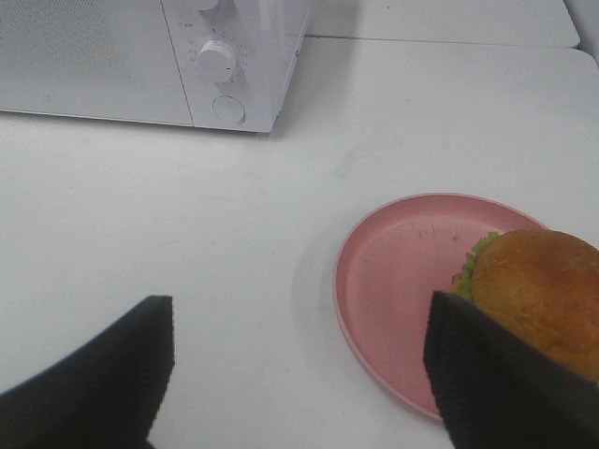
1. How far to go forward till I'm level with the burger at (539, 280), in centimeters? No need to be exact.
15 cm
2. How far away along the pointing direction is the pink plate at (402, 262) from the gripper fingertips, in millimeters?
277 mm
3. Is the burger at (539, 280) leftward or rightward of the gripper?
Right
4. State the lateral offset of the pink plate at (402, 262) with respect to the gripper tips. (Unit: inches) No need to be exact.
Right by 4 in
